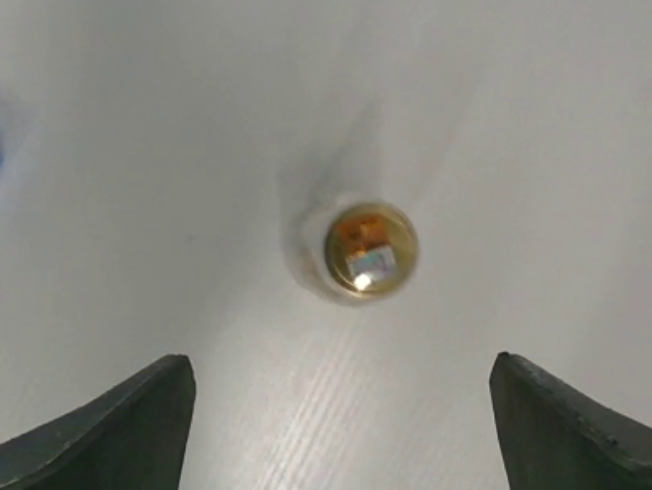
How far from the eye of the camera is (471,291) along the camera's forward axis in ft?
1.16

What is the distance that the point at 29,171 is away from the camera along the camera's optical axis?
0.32 m

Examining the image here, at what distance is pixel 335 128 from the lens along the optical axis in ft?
1.12

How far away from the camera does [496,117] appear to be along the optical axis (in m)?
0.35

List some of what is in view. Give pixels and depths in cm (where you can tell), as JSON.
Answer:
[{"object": "worktop", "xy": [604, 92], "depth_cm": 36.4}, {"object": "clear vial", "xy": [309, 263]}, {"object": "orange-brown pills", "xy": [370, 245], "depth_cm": 24.7}]

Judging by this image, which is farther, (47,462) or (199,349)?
(199,349)

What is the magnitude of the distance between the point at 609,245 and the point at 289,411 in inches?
7.99

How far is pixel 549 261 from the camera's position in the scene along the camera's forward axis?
360mm

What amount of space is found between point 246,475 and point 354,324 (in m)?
0.10

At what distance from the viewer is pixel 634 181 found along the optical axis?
1.205 ft

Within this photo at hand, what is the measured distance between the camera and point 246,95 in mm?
335

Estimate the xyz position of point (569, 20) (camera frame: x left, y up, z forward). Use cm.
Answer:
(-13.4, 12.3, 36.1)

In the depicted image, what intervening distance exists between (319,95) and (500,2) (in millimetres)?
112

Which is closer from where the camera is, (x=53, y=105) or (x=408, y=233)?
(x=408, y=233)

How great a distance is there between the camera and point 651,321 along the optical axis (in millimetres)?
370

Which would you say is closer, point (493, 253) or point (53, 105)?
point (53, 105)

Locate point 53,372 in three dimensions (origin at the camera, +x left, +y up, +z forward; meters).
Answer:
(0.135, -0.064, 0.321)

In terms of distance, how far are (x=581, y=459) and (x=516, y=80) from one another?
0.30 meters
